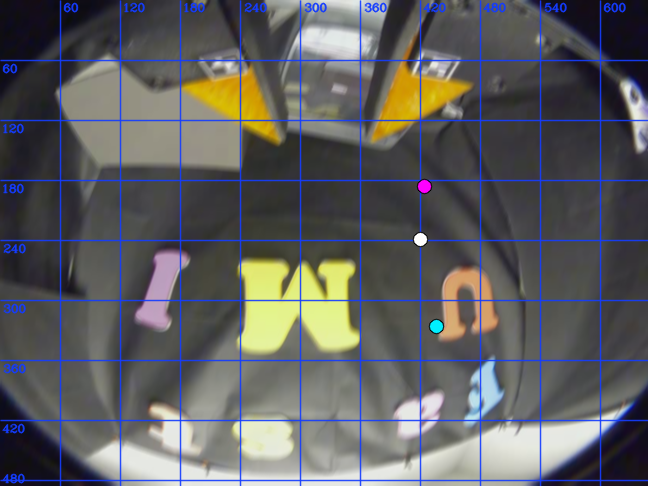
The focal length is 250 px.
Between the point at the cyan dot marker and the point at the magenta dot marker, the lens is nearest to the point at the cyan dot marker.
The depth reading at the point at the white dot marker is 909 millimetres.
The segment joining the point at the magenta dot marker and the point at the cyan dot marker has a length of 672 millimetres.
